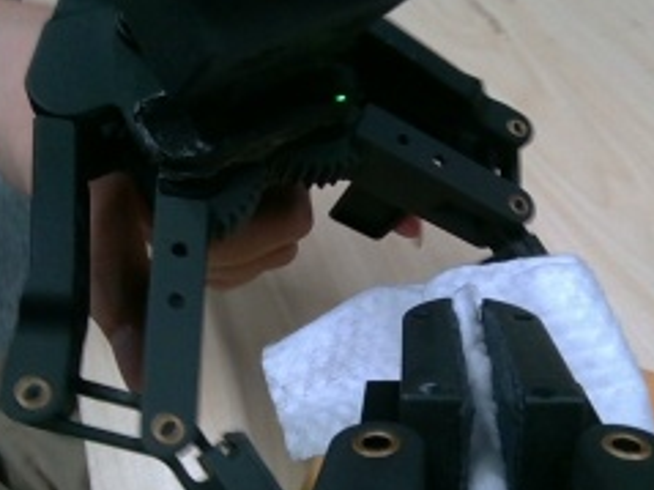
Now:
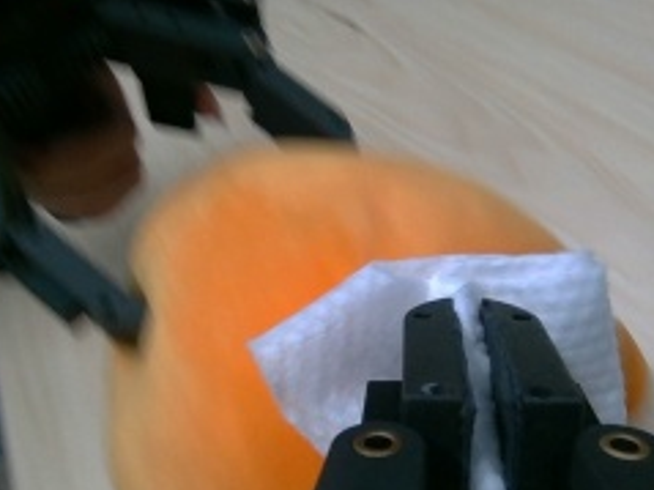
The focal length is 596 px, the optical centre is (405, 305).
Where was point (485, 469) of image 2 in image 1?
moved
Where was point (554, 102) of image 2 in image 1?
out of view
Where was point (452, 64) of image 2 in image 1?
[599, 106]
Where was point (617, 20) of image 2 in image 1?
out of view
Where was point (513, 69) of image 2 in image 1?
out of view
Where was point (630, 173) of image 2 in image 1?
out of view
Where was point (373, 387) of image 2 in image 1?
on the gripper
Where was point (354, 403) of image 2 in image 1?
out of view
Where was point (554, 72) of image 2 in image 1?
out of view
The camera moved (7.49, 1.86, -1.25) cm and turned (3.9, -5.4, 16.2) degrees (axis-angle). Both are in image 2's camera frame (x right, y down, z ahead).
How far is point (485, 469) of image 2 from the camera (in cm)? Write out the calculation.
Match in image 1: it moved, so can't triangulate
Estimated depth ≈ 8.6 cm
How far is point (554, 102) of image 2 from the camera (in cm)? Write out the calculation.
Match in image 1: out of view, so can't triangulate
Estimated depth ≈ 28.1 cm
